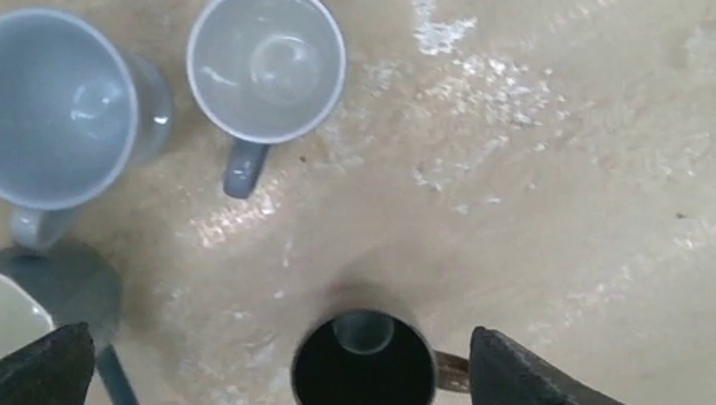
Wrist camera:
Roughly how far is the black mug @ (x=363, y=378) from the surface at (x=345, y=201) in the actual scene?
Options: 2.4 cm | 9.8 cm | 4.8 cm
9.8 cm
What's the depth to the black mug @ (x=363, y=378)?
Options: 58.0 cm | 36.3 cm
36.3 cm
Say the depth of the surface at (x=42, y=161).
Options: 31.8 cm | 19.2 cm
31.8 cm
